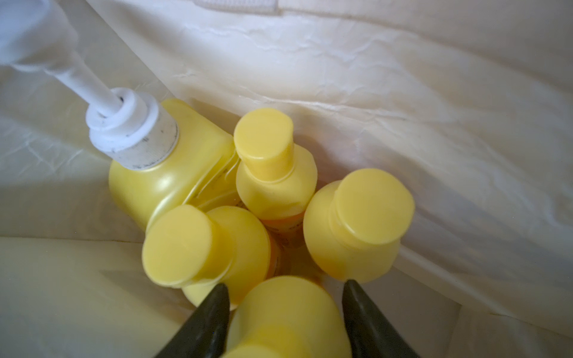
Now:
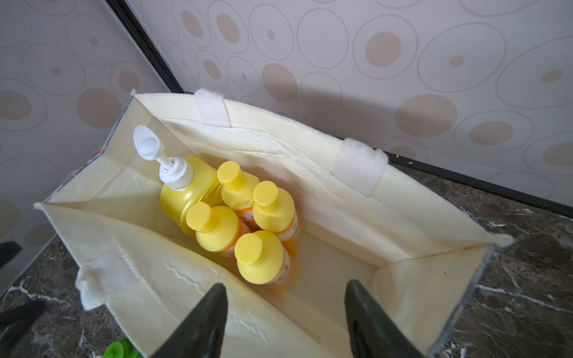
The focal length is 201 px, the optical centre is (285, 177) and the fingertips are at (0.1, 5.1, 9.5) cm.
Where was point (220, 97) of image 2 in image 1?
out of view
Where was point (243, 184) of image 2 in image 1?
[290, 168]
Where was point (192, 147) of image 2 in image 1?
[170, 85]
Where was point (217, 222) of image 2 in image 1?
[227, 257]
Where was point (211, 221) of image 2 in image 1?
[212, 258]
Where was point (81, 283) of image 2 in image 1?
out of view
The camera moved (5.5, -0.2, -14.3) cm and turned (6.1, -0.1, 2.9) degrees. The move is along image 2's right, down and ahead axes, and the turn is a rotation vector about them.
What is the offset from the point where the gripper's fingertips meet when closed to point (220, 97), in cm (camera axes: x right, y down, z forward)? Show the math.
Same point in image 1: out of view, so can't triangulate
Depth by eye ≈ 20.5 cm
Right of the camera ≈ -6.6 cm
Down from the camera ≈ -7.7 cm
From the fingertips = (right, down, depth) − fingertips = (-6.6, -7.7, 20.5) − (0.1, 5.1, 9.5) = (-6.7, -12.8, 11.0) cm
Would closing now pinch that exact spot? no
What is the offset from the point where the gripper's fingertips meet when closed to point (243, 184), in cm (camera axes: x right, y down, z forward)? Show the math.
Same point in image 1: (290, 168)
Lens distortion: small
Corrected for the turn = (290, 168) rotated by (-6.1, 0.1, -2.9) degrees = (290, 189)
Parallax in x = 290 − 243 = 47 px
Pixels from centre = 290 − 285 = 5 px
Depth = (focal length × move right − pixels from centre × move ahead) ÷ parallax = (201 × 5.5 − 5 × (-14.3)) ÷ 47 = (1105.5 − (-71.5)) ÷ 47 = 1177 ÷ 47 = 25.0 cm
Right of the camera = (x − centre x) × depth ÷ focal length = (243 − 285) × 25.0 ÷ 201 = -5.2 cm
Down from the camera = (y − centre y) × depth ÷ focal length = (184 − 177) × 25.0 ÷ 201 = 0.9 cm
From the fingertips = (right, down, depth) − fingertips = (-5.2, 0.9, 25.0) − (0.1, 5.1, 9.5) = (-5.3, -4.2, 15.5) cm
Would closing now pinch that exact spot? no
